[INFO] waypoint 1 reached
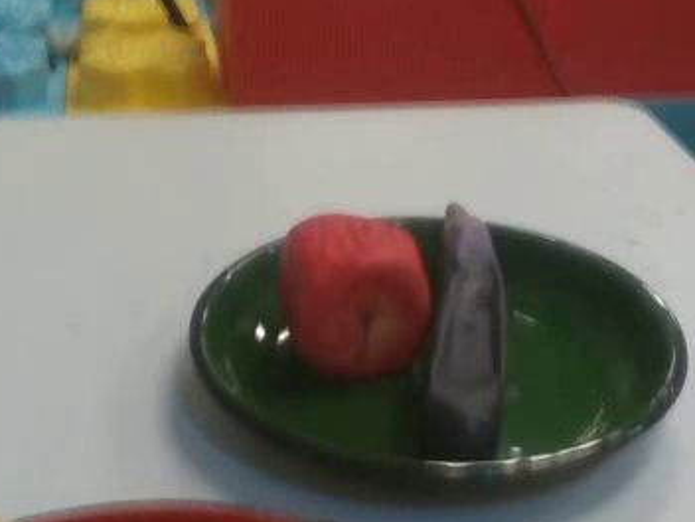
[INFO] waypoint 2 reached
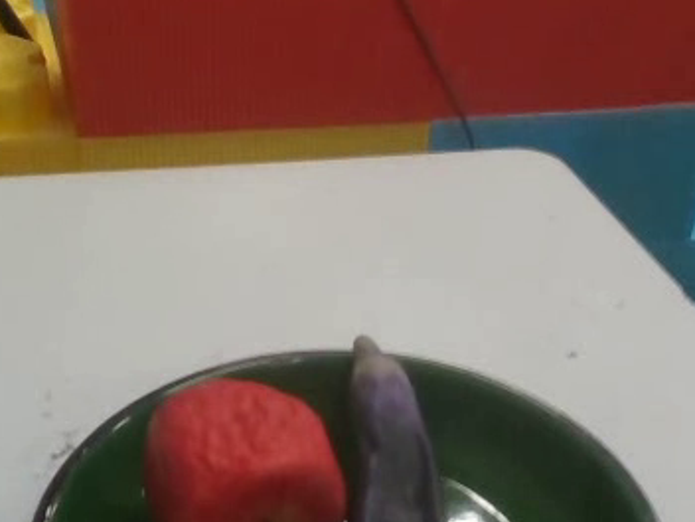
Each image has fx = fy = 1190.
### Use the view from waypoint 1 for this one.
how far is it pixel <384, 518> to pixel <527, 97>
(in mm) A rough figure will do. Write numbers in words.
seven hundred eighty-four millimetres

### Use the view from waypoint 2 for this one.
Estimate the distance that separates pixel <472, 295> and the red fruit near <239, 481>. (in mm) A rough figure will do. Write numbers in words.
two hundred fifty-seven millimetres

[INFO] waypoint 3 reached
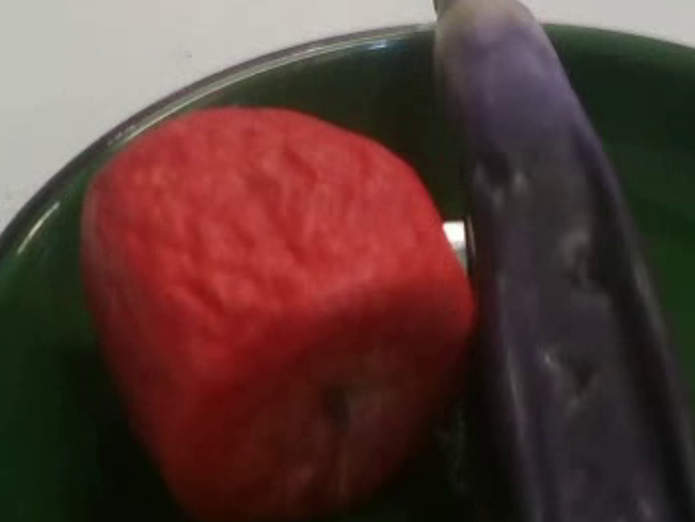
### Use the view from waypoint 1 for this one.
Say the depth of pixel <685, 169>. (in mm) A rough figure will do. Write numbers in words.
seven hundred ninety-one millimetres

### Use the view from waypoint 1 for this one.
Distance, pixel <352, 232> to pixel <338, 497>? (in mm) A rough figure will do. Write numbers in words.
one hundred twenty-seven millimetres

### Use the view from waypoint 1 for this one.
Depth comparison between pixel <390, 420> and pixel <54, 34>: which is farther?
pixel <54, 34>

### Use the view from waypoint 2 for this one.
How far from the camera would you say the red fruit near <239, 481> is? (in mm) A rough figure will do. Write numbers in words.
three hundred ninety-two millimetres

